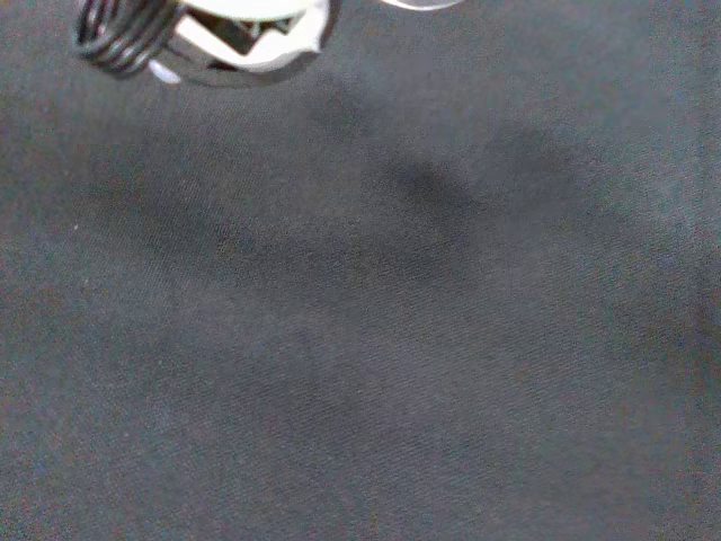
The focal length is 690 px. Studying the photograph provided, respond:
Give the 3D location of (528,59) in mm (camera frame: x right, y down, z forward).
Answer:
(48, -62, 200)

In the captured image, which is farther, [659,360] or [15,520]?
[659,360]

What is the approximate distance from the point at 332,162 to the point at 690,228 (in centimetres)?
9.4

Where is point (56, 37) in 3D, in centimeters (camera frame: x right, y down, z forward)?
(-8.3, -6.3, 18.7)

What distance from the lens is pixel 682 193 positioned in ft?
0.60

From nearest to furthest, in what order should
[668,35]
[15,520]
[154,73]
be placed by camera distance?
[15,520] < [154,73] < [668,35]

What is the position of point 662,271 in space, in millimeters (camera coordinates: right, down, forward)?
(75, 0, 173)

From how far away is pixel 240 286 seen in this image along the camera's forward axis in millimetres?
160

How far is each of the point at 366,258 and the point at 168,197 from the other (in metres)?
0.05

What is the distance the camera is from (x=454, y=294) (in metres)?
0.16

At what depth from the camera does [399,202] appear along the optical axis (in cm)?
17.5

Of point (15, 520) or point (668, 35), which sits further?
point (668, 35)

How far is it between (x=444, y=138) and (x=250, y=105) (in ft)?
0.17

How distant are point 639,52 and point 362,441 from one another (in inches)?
5.63

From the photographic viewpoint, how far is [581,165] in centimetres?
18.5

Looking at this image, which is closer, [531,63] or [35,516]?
[35,516]

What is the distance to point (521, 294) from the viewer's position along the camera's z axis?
0.545ft

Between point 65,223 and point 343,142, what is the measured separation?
0.232ft

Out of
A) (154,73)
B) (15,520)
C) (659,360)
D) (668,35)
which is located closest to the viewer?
(15,520)

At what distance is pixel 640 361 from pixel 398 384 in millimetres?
58

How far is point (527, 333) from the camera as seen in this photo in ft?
0.53

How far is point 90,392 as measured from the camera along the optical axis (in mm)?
146

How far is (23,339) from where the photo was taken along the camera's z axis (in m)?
0.15
